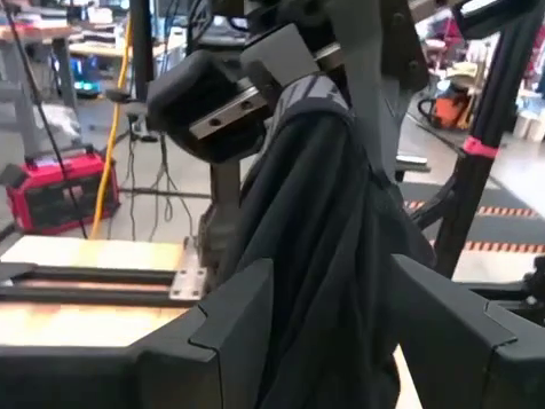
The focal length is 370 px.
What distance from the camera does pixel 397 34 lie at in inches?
6.07

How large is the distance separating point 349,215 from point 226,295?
2.08 inches

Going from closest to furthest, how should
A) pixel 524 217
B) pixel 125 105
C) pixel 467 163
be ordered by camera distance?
pixel 467 163 → pixel 125 105 → pixel 524 217

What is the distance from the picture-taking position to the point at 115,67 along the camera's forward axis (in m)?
3.607

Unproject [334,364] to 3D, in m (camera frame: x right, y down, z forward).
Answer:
(0.019, 0.048, 0.110)

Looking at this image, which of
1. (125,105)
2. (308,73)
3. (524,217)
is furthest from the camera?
(524,217)

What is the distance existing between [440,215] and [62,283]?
24.87 inches

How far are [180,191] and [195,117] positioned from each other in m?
2.575

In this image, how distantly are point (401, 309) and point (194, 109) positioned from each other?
0.474ft

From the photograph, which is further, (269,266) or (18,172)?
(18,172)

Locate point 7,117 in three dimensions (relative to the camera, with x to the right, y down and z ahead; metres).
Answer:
(-1.625, -0.535, 2.405)

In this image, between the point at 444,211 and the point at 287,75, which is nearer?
the point at 287,75

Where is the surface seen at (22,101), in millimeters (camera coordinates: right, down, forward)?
(-1458, -602, 2280)

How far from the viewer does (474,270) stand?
6.241 ft

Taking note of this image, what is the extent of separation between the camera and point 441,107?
408.2cm

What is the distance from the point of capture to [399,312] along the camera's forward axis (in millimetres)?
95

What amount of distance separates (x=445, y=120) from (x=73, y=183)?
12.318ft

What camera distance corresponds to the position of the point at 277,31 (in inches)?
6.38

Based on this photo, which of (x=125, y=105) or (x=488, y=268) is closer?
(x=125, y=105)

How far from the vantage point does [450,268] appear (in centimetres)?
60.3

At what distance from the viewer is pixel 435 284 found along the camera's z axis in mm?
79

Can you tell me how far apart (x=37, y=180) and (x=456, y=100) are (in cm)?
394.5

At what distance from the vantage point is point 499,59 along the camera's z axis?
447mm
